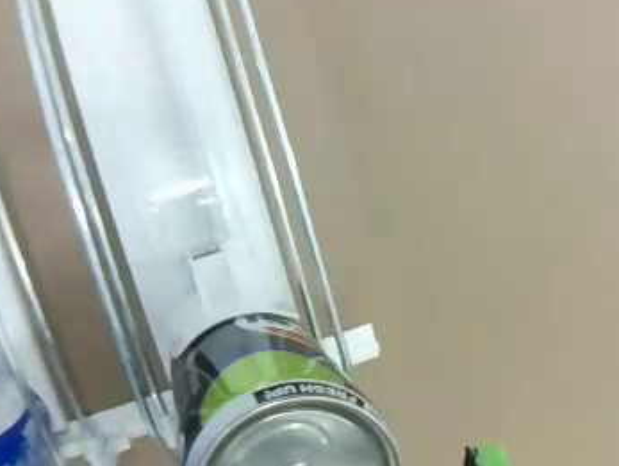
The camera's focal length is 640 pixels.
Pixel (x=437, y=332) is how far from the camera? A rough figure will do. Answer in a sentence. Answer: The distance from the camera to pixel (x=437, y=332) is 12 inches.
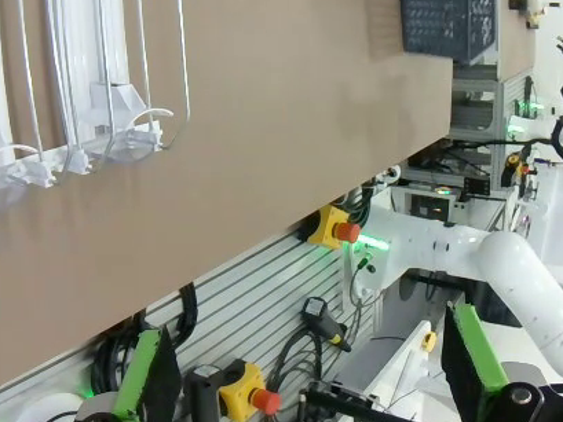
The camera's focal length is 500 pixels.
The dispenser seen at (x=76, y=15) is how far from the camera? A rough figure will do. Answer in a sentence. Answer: The distance from the camera to the dispenser seen at (x=76, y=15) is 14 inches.
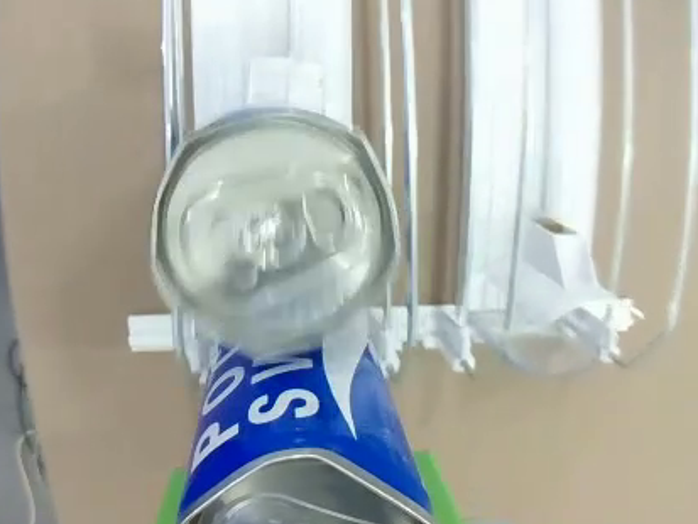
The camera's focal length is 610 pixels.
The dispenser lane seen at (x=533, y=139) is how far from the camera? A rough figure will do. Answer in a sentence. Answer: The distance from the camera to the dispenser lane seen at (x=533, y=139) is 10 inches.
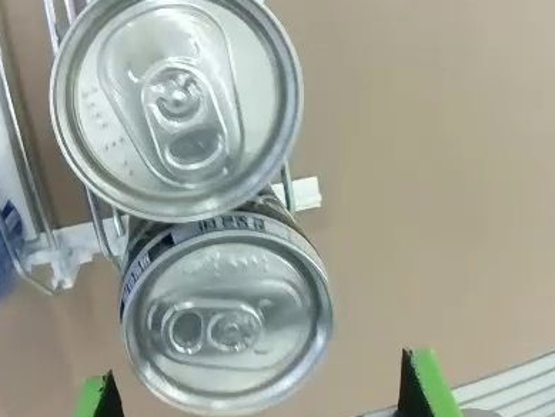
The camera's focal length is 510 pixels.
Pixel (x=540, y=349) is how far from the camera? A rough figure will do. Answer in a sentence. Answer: The distance from the camera to pixel (x=540, y=349) is 14 inches.
